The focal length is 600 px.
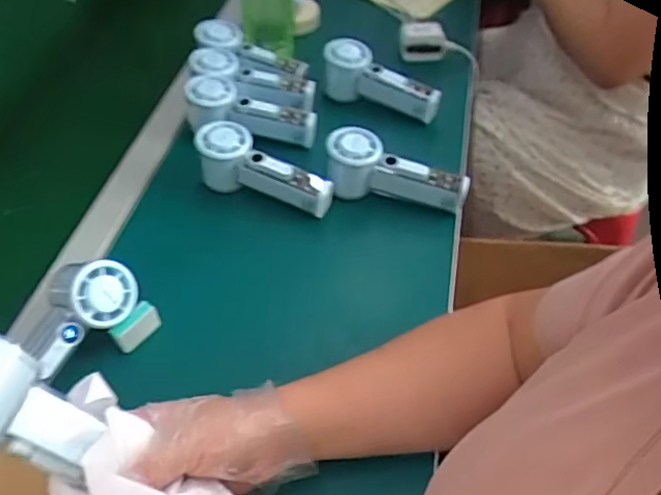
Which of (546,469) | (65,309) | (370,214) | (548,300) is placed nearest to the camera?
(546,469)

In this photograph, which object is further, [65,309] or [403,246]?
[403,246]

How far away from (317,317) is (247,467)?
355 mm

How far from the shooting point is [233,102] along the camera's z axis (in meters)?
0.70

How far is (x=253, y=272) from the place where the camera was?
0.70m

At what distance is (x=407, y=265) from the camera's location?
27.57 inches

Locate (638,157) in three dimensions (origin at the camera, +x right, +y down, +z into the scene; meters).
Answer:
(0.488, -0.142, 0.949)

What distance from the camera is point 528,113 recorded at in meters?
0.99

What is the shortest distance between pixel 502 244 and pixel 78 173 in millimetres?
1109

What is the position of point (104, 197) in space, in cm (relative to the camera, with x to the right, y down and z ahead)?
(-26.5, -5.9, 70.2)

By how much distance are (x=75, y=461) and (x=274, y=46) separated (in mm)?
611

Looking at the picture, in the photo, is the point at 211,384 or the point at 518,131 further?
the point at 518,131

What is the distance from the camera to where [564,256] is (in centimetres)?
108.6

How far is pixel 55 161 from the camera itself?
4.936 feet

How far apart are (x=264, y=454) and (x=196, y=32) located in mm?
572

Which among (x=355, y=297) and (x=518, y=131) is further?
(x=518, y=131)

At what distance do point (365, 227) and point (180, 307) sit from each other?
0.760ft

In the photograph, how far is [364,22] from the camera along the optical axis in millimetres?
1000

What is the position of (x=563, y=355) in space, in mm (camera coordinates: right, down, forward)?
(128, 59, 328)

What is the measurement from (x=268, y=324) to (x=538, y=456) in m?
0.47

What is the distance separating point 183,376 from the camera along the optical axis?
71.4 centimetres

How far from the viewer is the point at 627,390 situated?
0.900 ft

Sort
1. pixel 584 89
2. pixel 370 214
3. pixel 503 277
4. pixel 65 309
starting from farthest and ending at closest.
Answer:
pixel 503 277 > pixel 584 89 > pixel 370 214 > pixel 65 309
